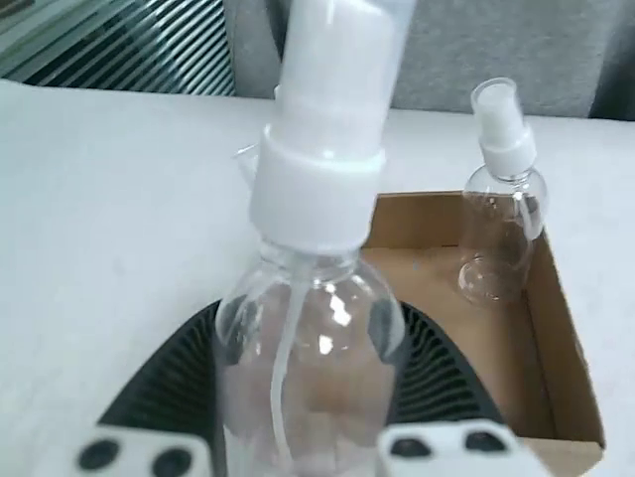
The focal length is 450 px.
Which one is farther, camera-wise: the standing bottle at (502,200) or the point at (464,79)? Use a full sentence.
Seen from the camera, of the standing bottle at (502,200) and the point at (464,79) the further one is the point at (464,79).

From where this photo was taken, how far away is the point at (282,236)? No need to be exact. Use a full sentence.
The camera sees the point at (282,236) at a depth of 9 centimetres.

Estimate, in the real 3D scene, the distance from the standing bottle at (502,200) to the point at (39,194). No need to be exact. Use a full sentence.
In the real scene, the standing bottle at (502,200) and the point at (39,194) are separated by 44 centimetres, point to point.

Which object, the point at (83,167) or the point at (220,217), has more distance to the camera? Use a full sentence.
Of the two, the point at (83,167) and the point at (220,217), the farther is the point at (83,167).

